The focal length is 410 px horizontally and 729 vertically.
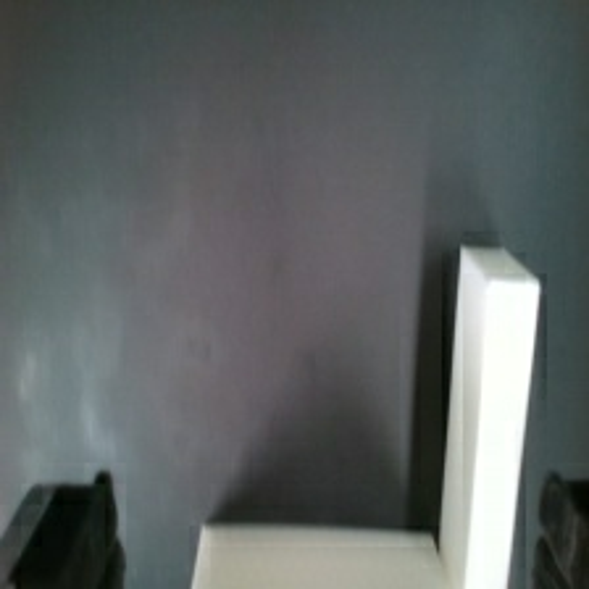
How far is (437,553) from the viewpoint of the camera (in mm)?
216

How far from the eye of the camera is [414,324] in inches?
7.87

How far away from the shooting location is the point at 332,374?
0.667 feet

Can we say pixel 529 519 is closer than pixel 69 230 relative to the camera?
No

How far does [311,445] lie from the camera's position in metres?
0.209

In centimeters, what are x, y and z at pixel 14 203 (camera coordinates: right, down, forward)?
(-12.8, -2.2, 18.7)

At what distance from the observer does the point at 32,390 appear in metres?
0.201

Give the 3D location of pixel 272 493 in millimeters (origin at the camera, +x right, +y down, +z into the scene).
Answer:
(-14, 59, 213)

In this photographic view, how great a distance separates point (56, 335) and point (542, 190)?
0.753ft

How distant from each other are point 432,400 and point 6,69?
211 mm

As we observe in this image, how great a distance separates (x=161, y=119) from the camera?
7.17 inches

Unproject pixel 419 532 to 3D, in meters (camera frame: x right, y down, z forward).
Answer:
(0.063, 0.072, 0.219)

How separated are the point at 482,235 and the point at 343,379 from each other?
0.075 m

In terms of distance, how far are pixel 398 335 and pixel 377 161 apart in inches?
1.91

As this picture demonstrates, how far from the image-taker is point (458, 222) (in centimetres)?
19.2

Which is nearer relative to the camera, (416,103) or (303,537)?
(416,103)

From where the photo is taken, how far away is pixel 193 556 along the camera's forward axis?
0.218 m

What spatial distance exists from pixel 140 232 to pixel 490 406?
0.159 m

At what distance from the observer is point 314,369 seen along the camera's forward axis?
0.665 ft
